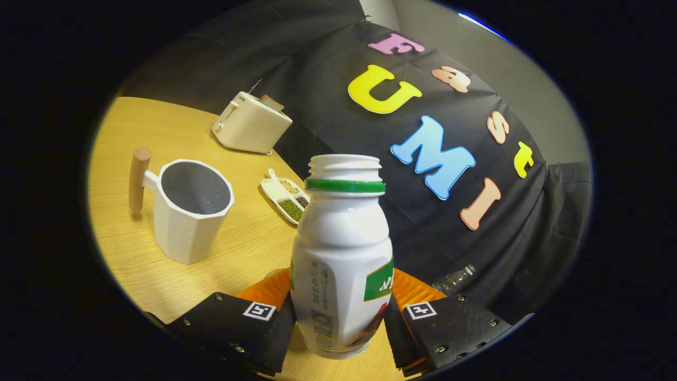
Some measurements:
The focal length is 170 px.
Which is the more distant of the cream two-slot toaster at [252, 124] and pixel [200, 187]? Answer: The cream two-slot toaster at [252, 124].
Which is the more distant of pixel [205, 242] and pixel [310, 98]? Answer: Pixel [310, 98].
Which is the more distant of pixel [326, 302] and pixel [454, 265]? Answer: Pixel [454, 265].
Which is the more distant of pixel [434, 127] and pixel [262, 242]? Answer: Pixel [434, 127].
